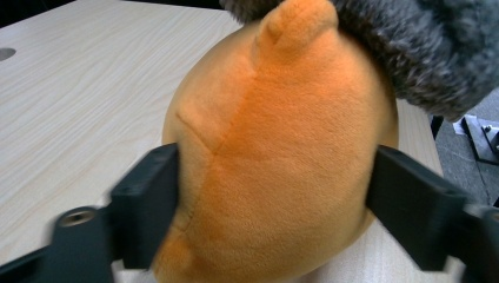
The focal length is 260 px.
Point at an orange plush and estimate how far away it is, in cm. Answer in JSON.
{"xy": [281, 116], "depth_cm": 7.2}
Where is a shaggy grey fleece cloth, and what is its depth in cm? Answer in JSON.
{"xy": [430, 38], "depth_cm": 8.6}
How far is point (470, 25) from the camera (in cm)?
8.4
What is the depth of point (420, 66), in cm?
8.4
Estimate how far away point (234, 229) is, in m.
0.08
